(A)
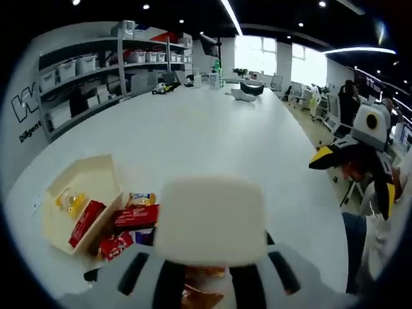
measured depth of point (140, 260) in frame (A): 49 mm
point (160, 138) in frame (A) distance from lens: 323 mm
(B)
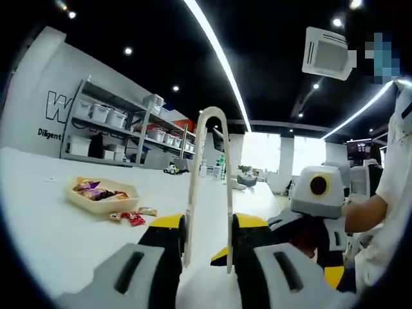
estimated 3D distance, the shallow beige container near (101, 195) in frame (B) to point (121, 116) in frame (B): 2183 mm
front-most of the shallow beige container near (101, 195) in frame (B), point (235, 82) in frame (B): the shallow beige container near (101, 195) in frame (B)
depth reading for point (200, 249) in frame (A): 52 mm
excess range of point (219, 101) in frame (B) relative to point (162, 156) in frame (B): 1691 mm
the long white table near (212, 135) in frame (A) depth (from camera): 326 mm
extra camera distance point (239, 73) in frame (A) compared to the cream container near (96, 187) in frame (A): 2928 mm
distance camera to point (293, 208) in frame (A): 152 mm
